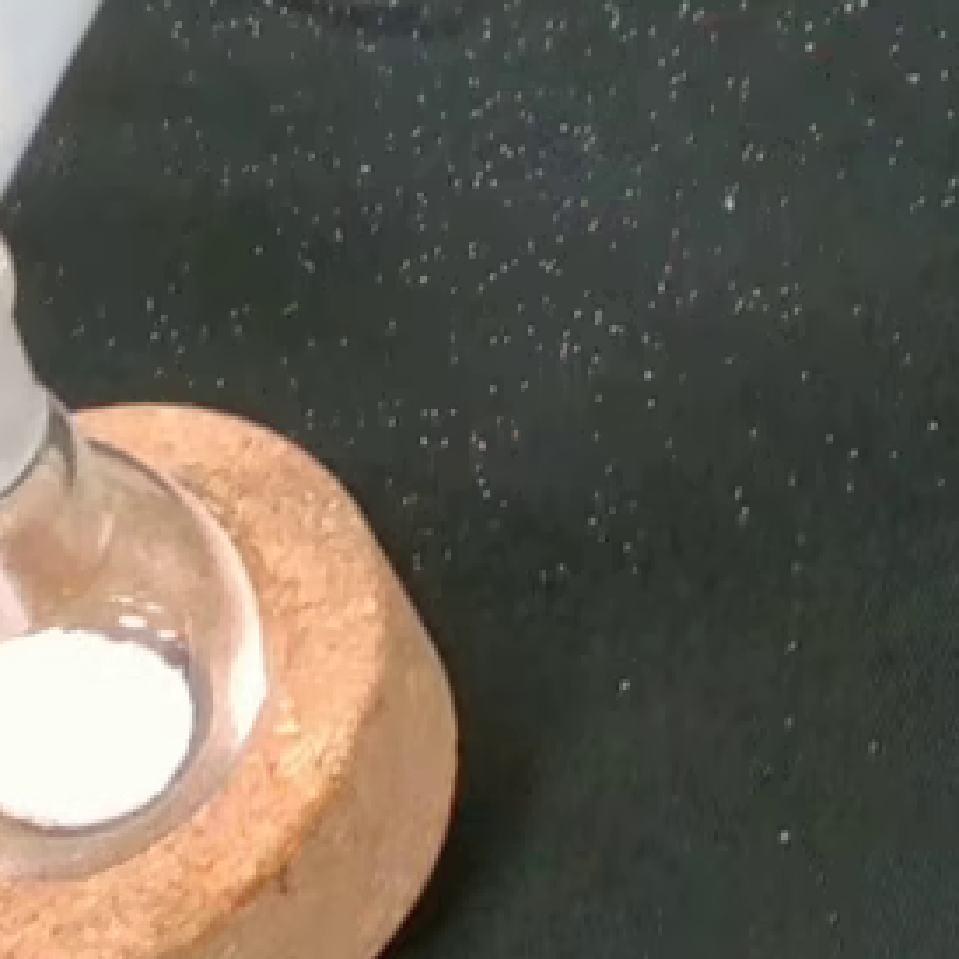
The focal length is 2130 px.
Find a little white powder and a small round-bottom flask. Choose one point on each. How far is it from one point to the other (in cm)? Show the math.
Little white powder: at (64, 726), depth ≈ 22.5 cm
Small round-bottom flask: at (12, 600), depth ≈ 21.5 cm
Difference in the image plane ≈ 1.3 cm
Depth difference = 22.5 - 21.5 = 1.0 cm
Distance = √(difference in the image plane² + depth difference²) = √(1.3² + 1.0²) = 1.6 cm
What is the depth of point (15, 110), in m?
0.149
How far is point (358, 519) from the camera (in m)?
0.240
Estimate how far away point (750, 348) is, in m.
0.275
